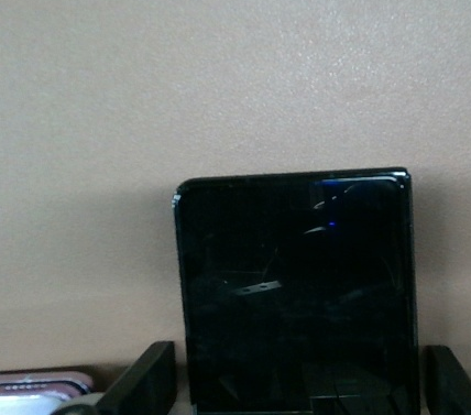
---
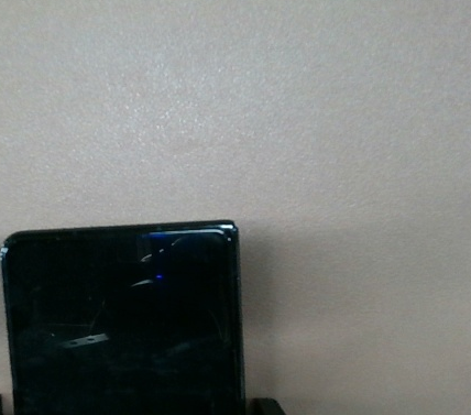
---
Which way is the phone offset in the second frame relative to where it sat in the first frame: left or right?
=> left
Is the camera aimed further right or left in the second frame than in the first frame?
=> right
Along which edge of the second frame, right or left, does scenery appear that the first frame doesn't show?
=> right
